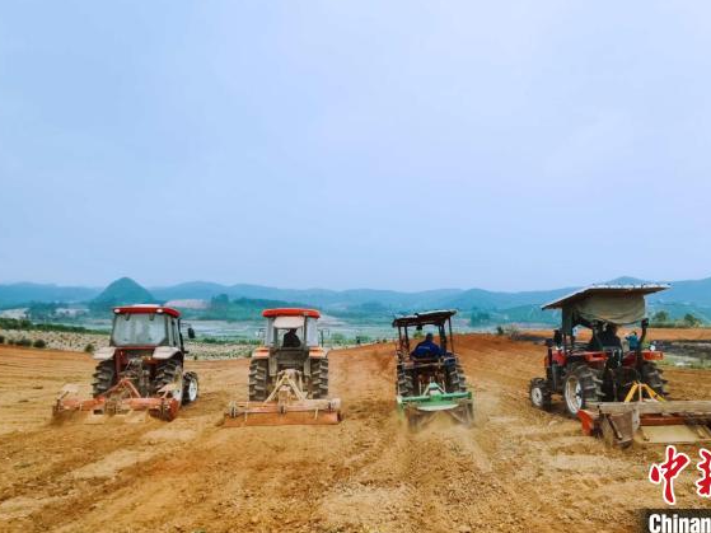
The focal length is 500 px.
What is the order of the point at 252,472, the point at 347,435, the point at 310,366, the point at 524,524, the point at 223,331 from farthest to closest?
the point at 223,331 → the point at 310,366 → the point at 347,435 → the point at 252,472 → the point at 524,524

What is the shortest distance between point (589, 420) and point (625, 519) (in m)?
3.35

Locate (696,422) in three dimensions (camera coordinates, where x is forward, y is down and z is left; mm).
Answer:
(7712, 2477, -5383)

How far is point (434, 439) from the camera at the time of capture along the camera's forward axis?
800cm

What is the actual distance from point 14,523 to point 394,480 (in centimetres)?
406

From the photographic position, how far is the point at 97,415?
31.7ft

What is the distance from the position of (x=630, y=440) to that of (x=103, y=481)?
7.27 meters

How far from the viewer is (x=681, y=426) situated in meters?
7.67

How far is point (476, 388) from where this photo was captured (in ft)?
47.7

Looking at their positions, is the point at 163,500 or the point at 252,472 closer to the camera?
the point at 163,500

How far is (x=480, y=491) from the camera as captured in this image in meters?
5.69

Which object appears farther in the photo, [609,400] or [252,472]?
[609,400]

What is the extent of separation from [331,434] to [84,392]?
9.37 m

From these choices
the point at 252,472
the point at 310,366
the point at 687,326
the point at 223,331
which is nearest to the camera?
the point at 252,472

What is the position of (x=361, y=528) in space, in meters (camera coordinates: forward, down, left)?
(4.74, 2.51, -0.06)

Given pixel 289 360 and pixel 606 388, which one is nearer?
pixel 606 388

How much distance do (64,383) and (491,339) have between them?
25923 millimetres

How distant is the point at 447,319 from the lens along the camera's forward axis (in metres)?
11.0

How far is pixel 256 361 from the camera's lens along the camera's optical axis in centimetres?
1102

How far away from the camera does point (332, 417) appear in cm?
942

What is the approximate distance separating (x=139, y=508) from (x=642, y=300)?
9240 mm

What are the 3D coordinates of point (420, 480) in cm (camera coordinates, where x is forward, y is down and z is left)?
(616, 267, -81)

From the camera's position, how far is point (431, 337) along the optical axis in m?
10.7
